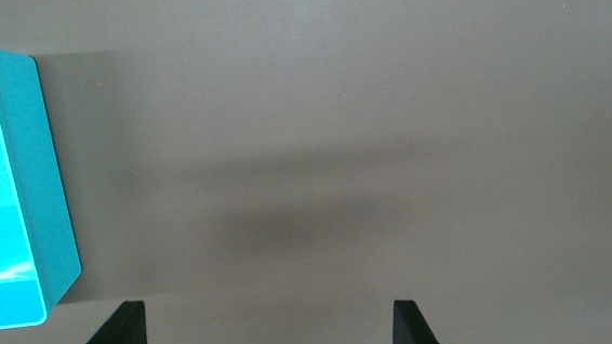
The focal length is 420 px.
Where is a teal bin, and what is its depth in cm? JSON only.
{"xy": [14, 262], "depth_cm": 57.8}
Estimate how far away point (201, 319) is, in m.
0.596
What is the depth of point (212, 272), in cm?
58.1
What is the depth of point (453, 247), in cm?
57.3
